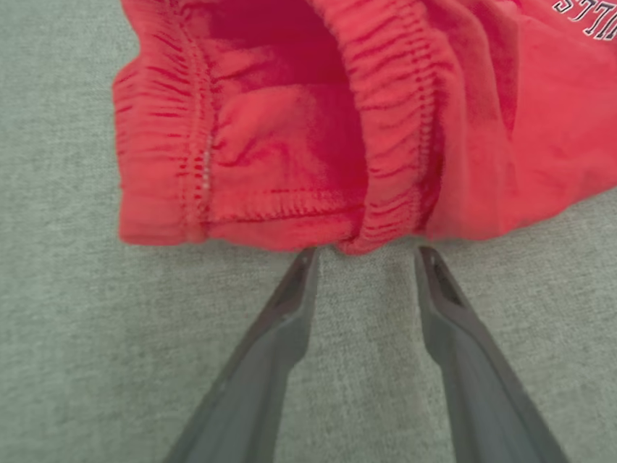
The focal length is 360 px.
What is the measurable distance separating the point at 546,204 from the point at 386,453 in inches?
3.79

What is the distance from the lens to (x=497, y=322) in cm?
10.4

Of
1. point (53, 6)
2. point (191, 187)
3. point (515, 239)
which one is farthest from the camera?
point (53, 6)

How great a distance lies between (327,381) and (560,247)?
0.308ft

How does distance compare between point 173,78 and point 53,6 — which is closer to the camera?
point 173,78

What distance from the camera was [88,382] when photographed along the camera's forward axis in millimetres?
93

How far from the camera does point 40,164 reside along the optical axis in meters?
0.116

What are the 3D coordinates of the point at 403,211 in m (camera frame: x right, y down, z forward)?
(0.024, -0.005, 0.088)

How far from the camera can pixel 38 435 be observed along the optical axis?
8.8cm

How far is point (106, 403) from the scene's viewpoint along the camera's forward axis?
0.300 feet

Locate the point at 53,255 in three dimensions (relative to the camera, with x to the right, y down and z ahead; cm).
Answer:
(-6.9, 0.6, 10.4)

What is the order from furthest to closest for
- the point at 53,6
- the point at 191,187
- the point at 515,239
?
the point at 53,6
the point at 515,239
the point at 191,187

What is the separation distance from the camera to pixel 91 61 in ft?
0.445

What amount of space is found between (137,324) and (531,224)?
5.04 inches

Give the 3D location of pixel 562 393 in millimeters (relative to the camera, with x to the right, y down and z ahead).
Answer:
(77, 50, 98)

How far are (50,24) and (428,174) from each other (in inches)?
6.18

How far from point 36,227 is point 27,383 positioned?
4.1 centimetres

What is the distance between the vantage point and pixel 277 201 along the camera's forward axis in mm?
92

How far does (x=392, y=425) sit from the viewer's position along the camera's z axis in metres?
0.092

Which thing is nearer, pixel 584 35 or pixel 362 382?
pixel 362 382

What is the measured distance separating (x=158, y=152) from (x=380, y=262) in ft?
0.219

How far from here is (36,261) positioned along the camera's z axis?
0.104 m

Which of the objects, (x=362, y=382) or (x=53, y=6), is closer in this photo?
(x=362, y=382)
